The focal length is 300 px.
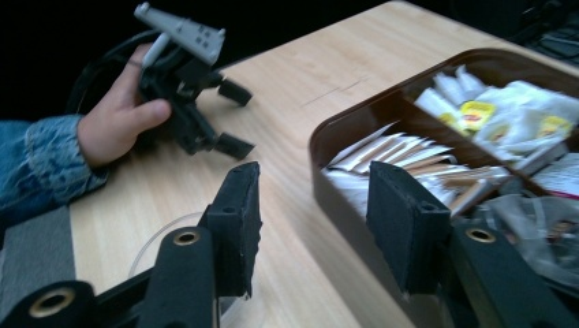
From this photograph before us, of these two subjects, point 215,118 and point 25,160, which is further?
point 215,118

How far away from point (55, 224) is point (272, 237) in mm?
1307

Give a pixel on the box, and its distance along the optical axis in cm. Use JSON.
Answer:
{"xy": [354, 123], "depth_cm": 28.0}

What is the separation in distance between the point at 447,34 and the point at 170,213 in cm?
47.0

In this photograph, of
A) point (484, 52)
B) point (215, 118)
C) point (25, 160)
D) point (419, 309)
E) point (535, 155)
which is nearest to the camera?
point (419, 309)

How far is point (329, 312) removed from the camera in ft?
0.735

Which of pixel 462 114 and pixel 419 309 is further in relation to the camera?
pixel 462 114

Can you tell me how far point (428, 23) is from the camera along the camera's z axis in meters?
0.483

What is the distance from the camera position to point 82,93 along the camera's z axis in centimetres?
31.3

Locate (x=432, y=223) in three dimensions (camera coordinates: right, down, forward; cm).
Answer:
(3.4, 1.4, 7.1)

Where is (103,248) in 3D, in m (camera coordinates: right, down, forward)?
(-0.178, 0.081, 0.283)

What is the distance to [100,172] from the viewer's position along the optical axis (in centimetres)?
32.5

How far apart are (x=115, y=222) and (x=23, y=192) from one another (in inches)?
3.34

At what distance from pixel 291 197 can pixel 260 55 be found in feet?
0.925

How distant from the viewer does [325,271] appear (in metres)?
0.244

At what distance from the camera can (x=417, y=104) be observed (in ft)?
0.934

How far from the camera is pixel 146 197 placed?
1.039 ft

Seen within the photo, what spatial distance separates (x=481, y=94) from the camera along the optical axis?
29.6 cm
